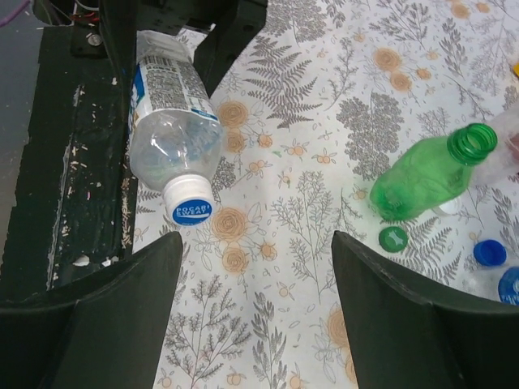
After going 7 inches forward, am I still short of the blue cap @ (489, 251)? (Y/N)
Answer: N
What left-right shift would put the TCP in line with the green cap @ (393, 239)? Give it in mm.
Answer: Should be 152 millimetres right.
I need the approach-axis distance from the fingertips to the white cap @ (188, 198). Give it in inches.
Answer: 1.5 inches ahead.
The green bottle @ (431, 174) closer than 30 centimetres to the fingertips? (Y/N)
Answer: Y
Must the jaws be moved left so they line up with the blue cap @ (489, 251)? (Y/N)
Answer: N
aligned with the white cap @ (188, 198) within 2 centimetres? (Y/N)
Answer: N
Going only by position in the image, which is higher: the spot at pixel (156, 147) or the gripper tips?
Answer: In the image, the spot at pixel (156, 147) appears higher than the gripper tips.
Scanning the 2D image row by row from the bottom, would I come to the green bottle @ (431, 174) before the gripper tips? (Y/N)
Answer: N.
